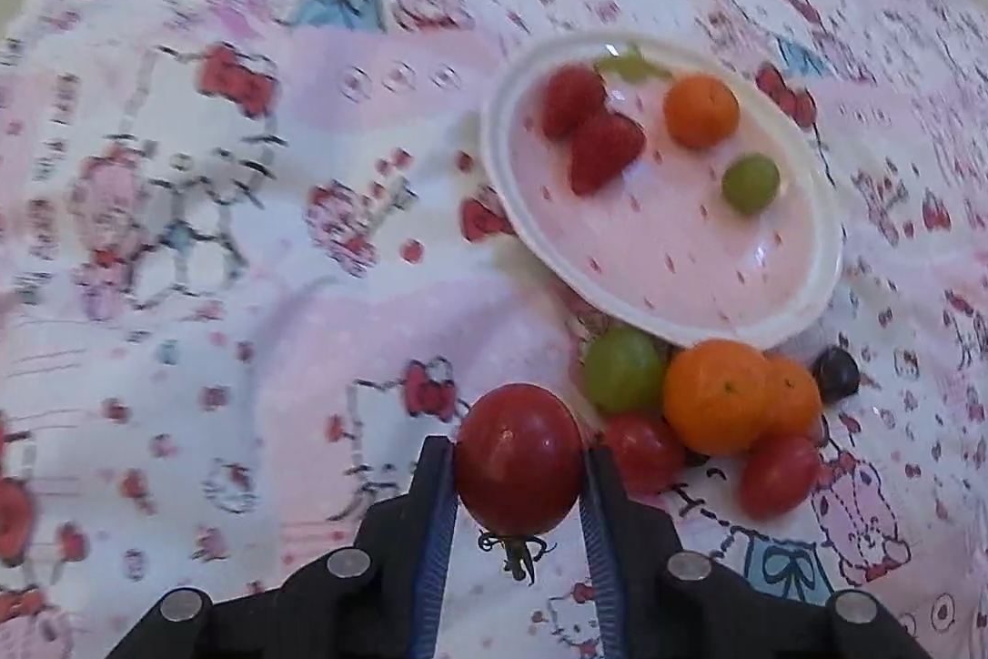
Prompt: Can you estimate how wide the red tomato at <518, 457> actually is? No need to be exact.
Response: 3 cm

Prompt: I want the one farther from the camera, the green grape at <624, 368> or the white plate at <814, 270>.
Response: the white plate

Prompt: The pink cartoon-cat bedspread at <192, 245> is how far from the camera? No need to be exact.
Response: 21 cm

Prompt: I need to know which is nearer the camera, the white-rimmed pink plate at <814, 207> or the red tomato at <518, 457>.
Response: the red tomato

